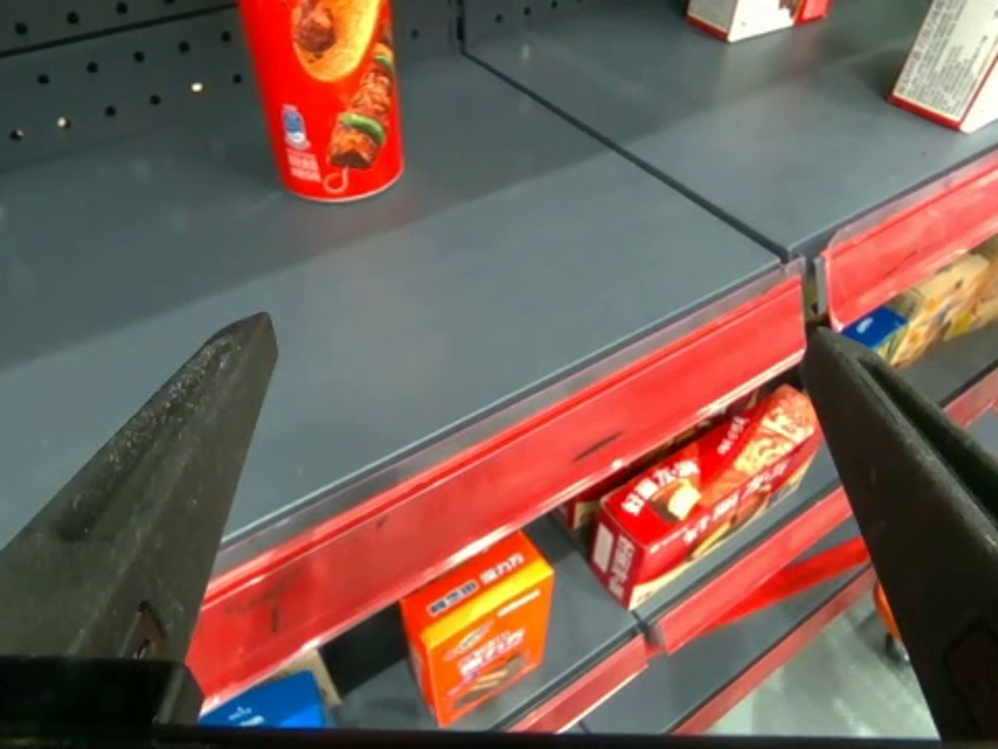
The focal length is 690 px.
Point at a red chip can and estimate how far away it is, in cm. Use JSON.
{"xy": [321, 40], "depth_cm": 28.9}
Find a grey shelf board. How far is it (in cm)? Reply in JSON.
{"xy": [23, 290], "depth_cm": 30.8}
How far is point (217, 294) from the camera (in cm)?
30.4
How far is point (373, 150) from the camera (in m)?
0.337
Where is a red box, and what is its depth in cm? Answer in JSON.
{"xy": [689, 500], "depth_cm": 60.4}
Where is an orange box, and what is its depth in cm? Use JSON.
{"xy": [477, 614], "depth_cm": 47.0}
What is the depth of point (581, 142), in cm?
39.2
